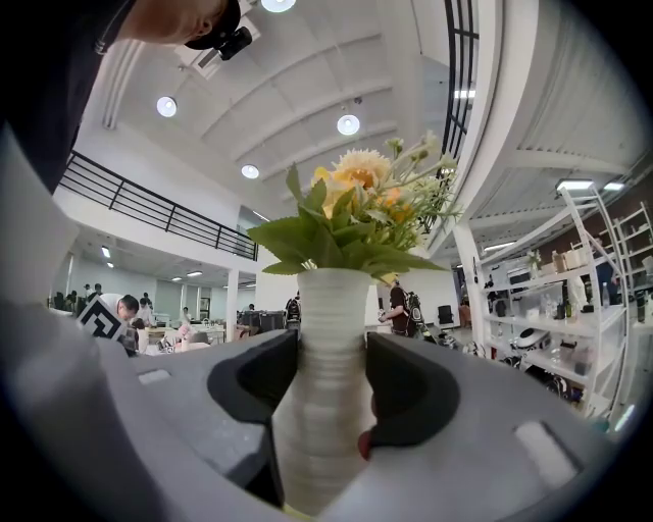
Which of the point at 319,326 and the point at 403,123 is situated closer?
the point at 319,326

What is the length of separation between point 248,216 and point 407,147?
245.69 inches

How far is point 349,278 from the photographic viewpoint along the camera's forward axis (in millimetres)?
104

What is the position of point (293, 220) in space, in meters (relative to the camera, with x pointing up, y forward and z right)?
(0.028, 0.114, -0.028)

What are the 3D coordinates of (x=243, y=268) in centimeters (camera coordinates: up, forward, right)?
(-33.7, 450.8, -275.8)

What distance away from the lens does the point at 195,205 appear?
3.44 meters

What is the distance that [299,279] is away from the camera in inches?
4.52

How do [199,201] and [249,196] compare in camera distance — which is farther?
[249,196]

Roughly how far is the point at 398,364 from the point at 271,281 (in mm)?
4828

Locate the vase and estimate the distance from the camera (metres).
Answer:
(324,377), 0.097 metres

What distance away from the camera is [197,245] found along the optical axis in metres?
3.31

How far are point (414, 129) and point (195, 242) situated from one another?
21.130ft

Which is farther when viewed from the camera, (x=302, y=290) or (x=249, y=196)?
(x=249, y=196)

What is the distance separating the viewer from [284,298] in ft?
13.77

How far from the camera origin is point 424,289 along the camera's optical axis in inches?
195.07

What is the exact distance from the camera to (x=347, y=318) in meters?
0.10

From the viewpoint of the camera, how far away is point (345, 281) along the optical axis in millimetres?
104

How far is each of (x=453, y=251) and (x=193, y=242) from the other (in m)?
7.61
